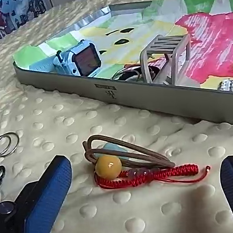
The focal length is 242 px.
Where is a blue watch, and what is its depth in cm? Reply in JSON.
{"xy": [83, 59], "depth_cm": 26.6}
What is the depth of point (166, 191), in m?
0.135
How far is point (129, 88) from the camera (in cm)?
19.8
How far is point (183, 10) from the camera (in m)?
0.387
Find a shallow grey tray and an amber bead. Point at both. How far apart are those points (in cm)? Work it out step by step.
Shallow grey tray: at (161, 102), depth ≈ 19.4 cm
Amber bead: at (108, 165), depth ≈ 15.4 cm
Gap across the image ≈ 5.6 cm
Depth gap = 19.4 − 15.4 = 4.0 cm
Total distance = √(gap across the image² + depth gap²) = √(5.6² + 4.0²) = 6.9 cm
